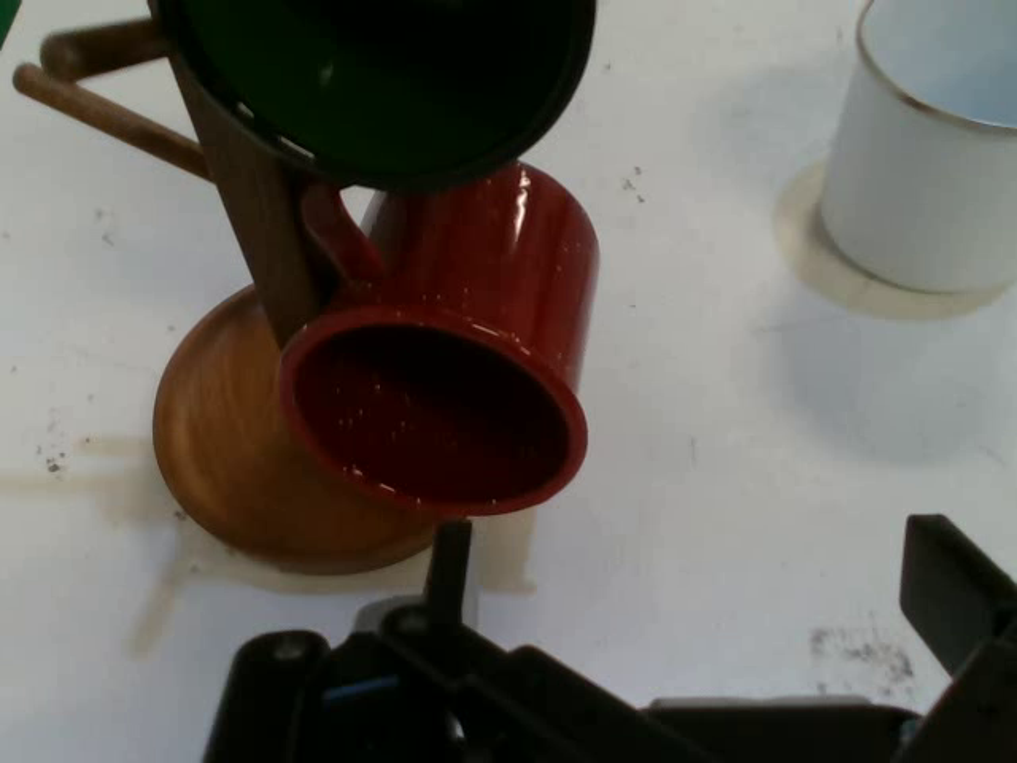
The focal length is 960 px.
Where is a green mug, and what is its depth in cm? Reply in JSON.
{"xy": [383, 94], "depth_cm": 24.3}
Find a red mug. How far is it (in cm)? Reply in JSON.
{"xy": [433, 382], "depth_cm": 36.2}
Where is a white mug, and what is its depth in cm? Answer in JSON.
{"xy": [919, 194], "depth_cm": 39.3}
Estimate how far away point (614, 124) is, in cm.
51.2
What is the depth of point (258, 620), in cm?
35.8
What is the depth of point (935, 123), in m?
0.364
